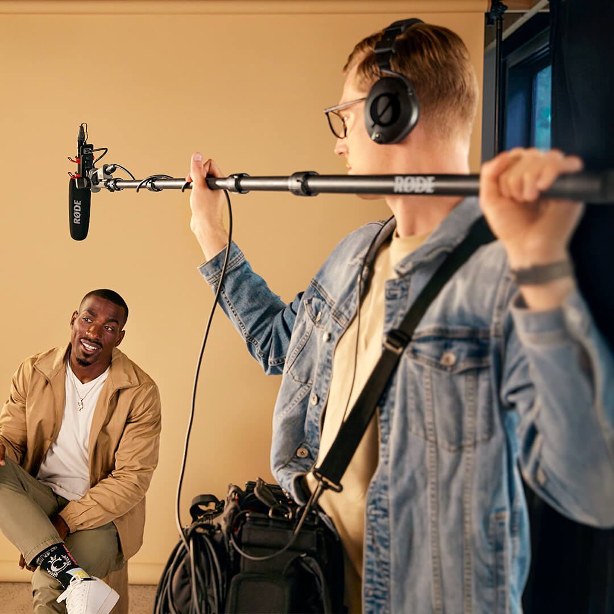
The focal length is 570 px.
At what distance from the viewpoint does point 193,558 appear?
0.90m

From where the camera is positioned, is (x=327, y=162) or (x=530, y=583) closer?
(x=530, y=583)

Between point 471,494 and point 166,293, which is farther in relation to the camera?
point 166,293

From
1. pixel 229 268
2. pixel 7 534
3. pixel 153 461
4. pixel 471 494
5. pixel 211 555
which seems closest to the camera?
pixel 471 494

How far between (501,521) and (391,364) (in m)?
0.25

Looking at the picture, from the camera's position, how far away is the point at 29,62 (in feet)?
7.55

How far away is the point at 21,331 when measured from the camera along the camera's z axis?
238 cm

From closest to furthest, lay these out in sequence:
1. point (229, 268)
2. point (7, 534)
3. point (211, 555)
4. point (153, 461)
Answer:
point (211, 555)
point (229, 268)
point (7, 534)
point (153, 461)

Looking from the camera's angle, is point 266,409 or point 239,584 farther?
point 266,409

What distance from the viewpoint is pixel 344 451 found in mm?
883

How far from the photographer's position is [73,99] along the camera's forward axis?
2328 millimetres

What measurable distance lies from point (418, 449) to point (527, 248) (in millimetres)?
349

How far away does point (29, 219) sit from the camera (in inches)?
92.9

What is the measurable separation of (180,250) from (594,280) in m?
2.02

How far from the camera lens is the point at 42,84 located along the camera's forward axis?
2.31 metres

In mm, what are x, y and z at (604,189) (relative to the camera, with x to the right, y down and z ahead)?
(275, -109, 531)

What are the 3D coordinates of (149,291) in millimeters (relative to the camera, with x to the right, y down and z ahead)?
(-665, -66, 2420)

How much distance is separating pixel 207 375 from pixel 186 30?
1.41 meters

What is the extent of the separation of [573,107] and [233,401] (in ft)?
5.61

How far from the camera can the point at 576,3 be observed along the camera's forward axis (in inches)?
53.5

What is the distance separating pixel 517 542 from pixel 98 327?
5.68 ft

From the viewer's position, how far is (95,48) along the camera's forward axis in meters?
2.32

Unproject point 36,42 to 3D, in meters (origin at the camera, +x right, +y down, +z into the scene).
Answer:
(-1.08, -1.06, 2.30)
